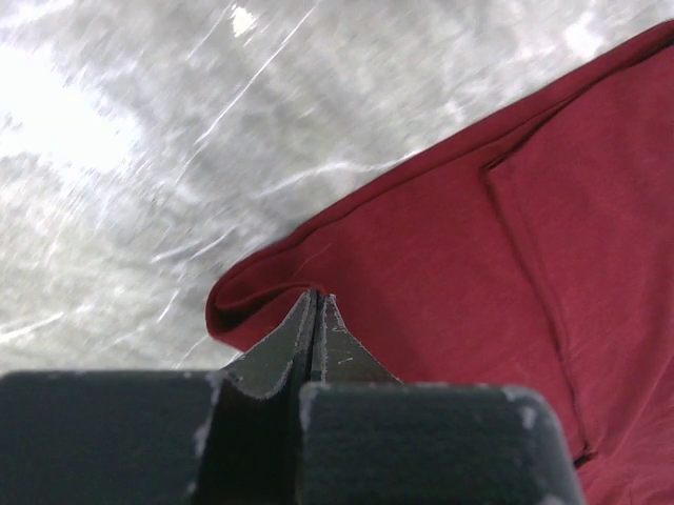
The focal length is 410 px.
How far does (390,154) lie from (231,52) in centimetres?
8.3

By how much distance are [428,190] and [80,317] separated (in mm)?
179

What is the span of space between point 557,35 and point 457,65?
0.176ft

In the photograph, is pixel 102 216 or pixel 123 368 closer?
pixel 102 216

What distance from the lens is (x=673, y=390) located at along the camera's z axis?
0.388 metres

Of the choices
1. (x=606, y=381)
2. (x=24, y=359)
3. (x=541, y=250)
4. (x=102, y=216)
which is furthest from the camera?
(x=606, y=381)

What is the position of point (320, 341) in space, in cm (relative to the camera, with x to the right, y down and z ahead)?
(-0.4, 2.1, 9.9)

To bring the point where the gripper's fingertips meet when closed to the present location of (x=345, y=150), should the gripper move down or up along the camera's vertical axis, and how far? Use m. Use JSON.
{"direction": "up", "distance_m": 0.066}

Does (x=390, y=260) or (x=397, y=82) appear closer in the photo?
(x=397, y=82)

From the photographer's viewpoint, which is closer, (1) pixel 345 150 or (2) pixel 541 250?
(1) pixel 345 150

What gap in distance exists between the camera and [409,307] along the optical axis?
0.246 m

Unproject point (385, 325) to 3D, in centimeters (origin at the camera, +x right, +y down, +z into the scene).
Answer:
(3.0, 4.2, 24.7)

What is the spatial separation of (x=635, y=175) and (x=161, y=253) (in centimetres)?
27.2

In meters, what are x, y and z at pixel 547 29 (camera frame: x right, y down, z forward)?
(0.099, -0.106, 0.192)

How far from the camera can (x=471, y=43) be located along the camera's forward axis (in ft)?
0.605

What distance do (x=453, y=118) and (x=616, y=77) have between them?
8.9 centimetres

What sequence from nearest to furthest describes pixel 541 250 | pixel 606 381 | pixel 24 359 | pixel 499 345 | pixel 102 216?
1. pixel 102 216
2. pixel 24 359
3. pixel 541 250
4. pixel 499 345
5. pixel 606 381

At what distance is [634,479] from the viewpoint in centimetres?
46.3

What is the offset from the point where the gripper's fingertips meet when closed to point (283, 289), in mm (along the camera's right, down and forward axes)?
(-20, 0, 60)

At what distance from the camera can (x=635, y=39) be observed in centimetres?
20.7

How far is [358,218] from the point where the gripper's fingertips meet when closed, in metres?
0.069

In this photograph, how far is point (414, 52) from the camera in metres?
0.179

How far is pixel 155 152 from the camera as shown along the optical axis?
16.7 centimetres

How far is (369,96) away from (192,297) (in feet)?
0.416

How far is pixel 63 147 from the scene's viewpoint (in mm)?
157

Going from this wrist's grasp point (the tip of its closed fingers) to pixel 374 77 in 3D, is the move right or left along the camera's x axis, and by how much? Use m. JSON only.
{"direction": "right", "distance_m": 0.023}

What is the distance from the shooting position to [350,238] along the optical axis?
21.0 centimetres
